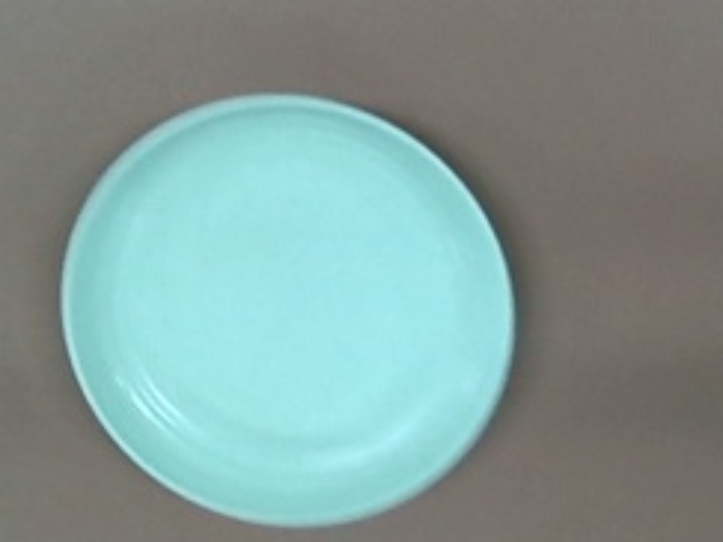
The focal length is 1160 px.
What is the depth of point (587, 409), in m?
0.54
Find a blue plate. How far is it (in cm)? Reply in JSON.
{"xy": [290, 320], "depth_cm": 53.1}
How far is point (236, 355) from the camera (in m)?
0.54
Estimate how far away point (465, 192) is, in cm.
48.5
